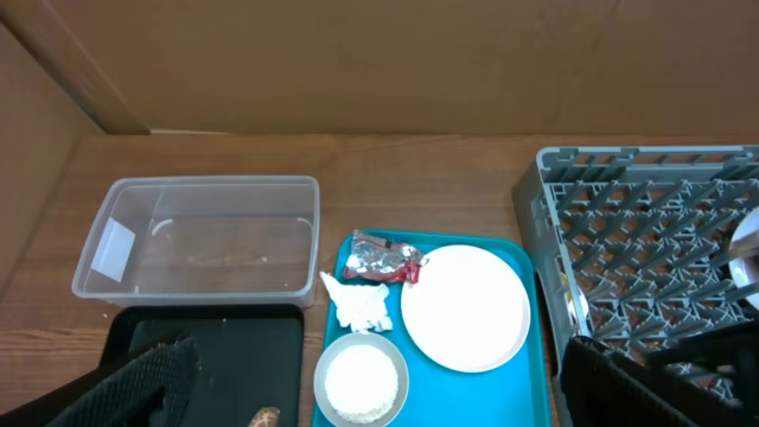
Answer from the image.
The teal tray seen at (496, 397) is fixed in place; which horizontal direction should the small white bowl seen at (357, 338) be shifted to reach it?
right

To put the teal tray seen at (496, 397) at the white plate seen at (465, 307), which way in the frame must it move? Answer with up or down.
up

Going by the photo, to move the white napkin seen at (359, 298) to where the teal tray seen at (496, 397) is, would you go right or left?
right

